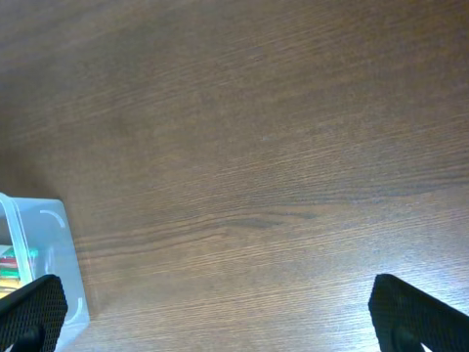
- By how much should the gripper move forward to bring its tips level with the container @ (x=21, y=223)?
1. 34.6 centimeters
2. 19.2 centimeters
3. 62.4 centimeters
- 2
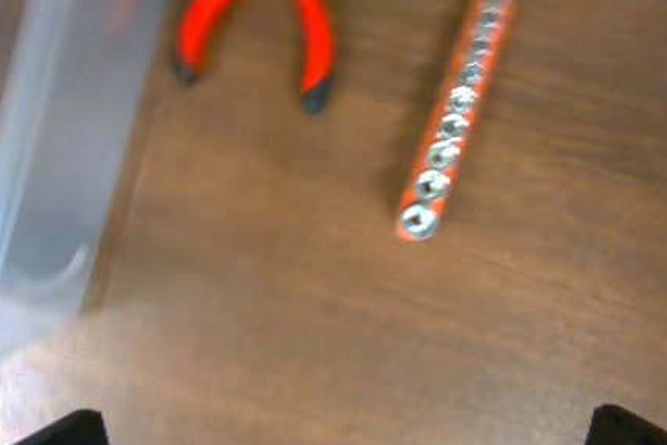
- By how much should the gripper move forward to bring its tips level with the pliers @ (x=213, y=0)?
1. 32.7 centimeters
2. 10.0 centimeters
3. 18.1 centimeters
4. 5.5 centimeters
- 3
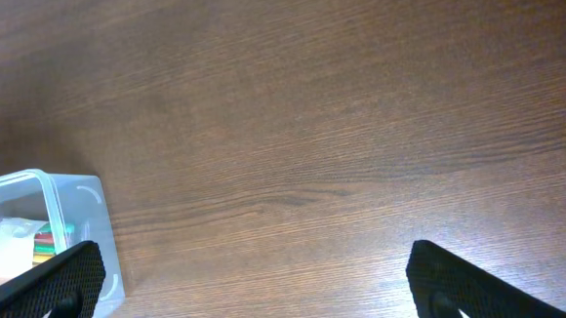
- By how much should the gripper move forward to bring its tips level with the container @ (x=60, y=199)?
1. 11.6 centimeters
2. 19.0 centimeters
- 2
